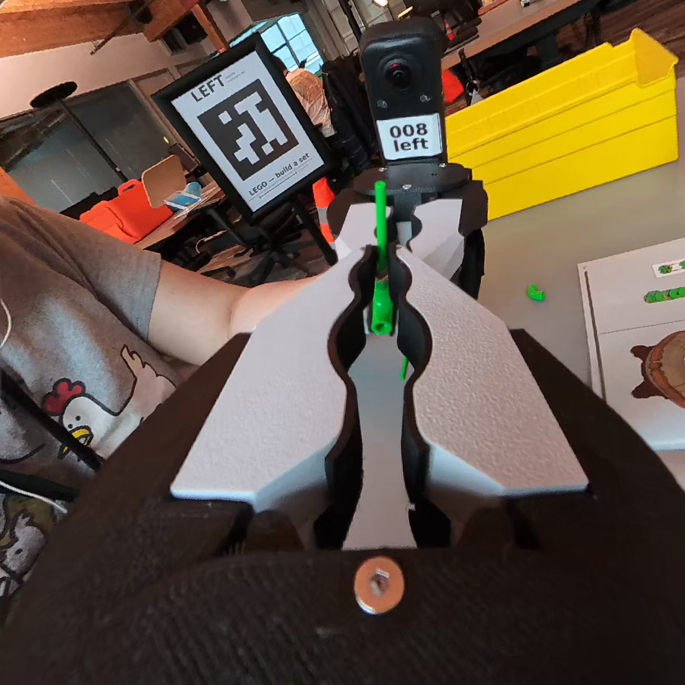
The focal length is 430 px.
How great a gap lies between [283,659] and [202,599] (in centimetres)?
1.2

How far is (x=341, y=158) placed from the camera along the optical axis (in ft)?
10.970

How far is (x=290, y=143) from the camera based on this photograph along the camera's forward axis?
35.99 inches

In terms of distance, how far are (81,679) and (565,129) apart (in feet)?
1.670

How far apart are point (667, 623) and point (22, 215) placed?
1.754 feet

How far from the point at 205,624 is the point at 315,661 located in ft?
0.042

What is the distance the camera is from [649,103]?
35.9cm

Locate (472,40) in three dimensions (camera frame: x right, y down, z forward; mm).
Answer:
(534, -1225, 1519)

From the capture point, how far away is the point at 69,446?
39.0 centimetres

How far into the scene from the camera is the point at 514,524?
0.204 ft

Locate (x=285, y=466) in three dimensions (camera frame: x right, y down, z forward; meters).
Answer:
(-0.008, 0.018, 0.072)

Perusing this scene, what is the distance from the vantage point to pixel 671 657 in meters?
0.046

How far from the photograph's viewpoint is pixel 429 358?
0.087 meters

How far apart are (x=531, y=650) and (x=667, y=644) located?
1.5 centimetres

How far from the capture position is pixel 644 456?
6.7cm

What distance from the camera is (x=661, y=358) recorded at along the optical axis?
0.831 feet

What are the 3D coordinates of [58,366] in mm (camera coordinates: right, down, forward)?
(-237, 14, 404)
